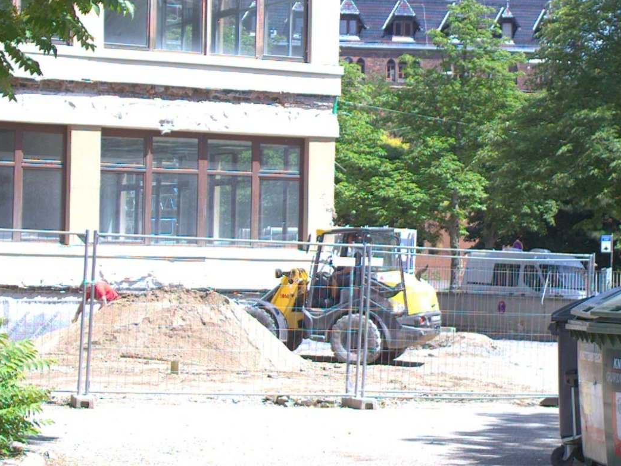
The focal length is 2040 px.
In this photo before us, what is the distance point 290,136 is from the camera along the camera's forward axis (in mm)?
46343

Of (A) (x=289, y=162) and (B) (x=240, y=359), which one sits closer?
(B) (x=240, y=359)

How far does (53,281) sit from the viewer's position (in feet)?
142

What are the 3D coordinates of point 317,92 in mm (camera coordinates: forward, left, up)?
(46534, -154, 3176)

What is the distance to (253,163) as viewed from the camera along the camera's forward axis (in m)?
50.9

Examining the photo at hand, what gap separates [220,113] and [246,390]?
743 inches

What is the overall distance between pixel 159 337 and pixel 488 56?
33.6m

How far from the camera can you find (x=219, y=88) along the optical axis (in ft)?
149

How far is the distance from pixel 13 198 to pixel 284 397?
24137 millimetres

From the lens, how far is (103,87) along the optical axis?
44.1 m

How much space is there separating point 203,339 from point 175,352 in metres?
0.54

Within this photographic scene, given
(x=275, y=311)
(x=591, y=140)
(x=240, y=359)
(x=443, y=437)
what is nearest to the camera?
(x=443, y=437)

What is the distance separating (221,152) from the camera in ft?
149

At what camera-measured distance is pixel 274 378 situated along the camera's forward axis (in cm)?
3008

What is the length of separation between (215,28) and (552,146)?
10.3 m

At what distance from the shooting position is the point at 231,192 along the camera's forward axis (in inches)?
2047

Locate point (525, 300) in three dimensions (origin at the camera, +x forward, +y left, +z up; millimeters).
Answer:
(56025, -5889, -1839)

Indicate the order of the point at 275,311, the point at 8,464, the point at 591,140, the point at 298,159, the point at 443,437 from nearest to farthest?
the point at 8,464, the point at 443,437, the point at 275,311, the point at 298,159, the point at 591,140

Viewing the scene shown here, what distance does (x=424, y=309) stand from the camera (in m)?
36.4

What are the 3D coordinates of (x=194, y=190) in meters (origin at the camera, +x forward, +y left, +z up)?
(45.44, 2.58, 0.93)

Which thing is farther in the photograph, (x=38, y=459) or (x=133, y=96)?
(x=133, y=96)

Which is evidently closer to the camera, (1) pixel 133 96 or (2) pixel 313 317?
(2) pixel 313 317

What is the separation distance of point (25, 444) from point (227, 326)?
1947cm
